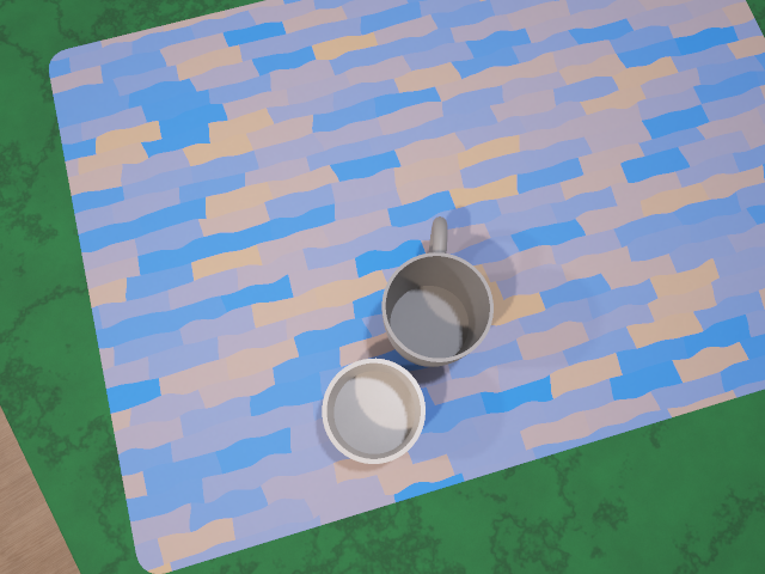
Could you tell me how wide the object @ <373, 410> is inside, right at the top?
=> 6.3 cm
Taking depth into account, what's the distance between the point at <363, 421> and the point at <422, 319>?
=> 8.8 cm
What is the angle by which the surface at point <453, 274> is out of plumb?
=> 3°
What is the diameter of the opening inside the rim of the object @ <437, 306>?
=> 6.8 cm
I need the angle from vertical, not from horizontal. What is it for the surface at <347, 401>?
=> 90°
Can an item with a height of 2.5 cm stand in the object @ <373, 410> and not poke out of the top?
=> Yes
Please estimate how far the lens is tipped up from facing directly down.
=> 13°
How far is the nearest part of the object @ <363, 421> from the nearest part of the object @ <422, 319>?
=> 0.8 cm
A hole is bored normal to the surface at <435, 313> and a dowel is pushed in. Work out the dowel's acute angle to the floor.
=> 90°
